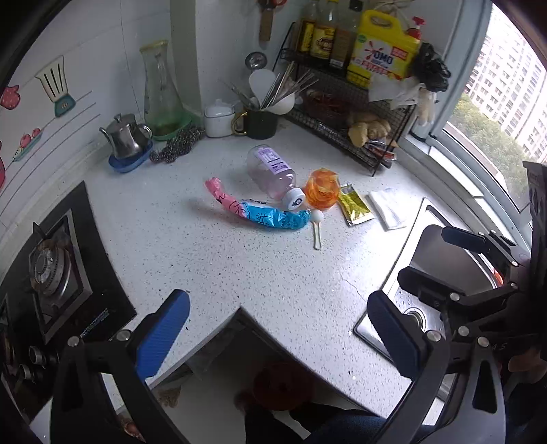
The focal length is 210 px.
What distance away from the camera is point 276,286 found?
0.306 metres

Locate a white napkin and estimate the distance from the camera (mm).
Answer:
(388, 208), 402 mm

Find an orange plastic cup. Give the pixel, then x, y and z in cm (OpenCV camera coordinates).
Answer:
(321, 190), at (7.9, -6.5, 34.8)

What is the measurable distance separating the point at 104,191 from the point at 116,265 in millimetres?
213

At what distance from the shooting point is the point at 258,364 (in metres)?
0.881

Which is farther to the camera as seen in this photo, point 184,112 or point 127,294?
point 184,112

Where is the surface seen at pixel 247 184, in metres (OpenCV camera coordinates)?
(-0.055, -0.086, 0.406)

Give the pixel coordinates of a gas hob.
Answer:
[51,270]

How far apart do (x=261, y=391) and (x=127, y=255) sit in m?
0.781

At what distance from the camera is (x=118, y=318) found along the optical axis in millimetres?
241

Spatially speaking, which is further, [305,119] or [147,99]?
[305,119]

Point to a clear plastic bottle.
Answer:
[274, 174]

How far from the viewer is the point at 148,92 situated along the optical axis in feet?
1.158

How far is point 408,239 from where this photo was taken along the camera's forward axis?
37.3 centimetres

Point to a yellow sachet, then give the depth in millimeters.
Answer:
(354,208), 387 millimeters

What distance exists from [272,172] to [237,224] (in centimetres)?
10.6

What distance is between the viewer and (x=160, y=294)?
0.278m

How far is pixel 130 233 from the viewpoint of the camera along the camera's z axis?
323 mm

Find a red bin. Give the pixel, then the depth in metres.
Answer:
(280, 386), 0.783 metres

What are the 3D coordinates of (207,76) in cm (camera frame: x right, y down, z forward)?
(-16.5, -37.0, 39.2)

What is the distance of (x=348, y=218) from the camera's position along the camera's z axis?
37.8 centimetres

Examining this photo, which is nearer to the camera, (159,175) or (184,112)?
(159,175)

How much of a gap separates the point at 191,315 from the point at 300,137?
0.475 m
